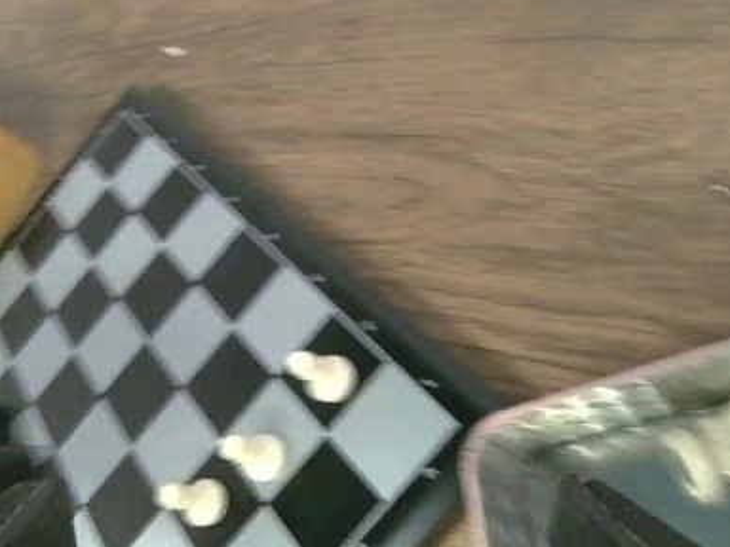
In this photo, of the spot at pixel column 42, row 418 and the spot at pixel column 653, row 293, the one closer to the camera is the spot at pixel column 653, row 293.
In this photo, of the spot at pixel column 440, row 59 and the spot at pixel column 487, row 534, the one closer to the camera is the spot at pixel column 487, row 534.
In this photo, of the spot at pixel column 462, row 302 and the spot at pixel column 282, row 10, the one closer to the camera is the spot at pixel column 462, row 302.
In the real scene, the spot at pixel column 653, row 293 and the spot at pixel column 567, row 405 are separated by 6.1 centimetres, point to point.
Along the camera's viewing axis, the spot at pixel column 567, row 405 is 19.3 centimetres out.
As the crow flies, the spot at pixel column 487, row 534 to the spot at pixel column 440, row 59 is 20.1 centimetres.
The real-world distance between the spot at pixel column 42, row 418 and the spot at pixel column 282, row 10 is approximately 23.2 centimetres.
